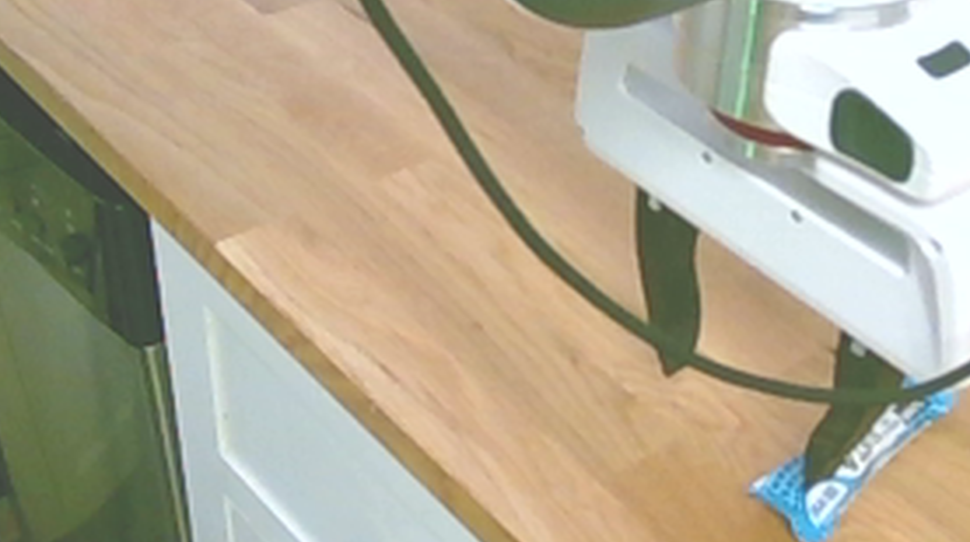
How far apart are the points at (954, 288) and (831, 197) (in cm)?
5.8
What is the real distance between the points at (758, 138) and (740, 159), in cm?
3.1
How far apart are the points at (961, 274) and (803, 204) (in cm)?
7.0
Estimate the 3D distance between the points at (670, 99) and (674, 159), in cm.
2.3
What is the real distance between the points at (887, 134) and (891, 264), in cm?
5.8
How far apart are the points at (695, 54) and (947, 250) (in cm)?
10.4
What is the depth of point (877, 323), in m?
0.470
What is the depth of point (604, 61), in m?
0.532
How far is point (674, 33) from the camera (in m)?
0.497
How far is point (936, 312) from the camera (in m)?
0.446
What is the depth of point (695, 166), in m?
0.514
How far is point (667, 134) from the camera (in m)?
0.520
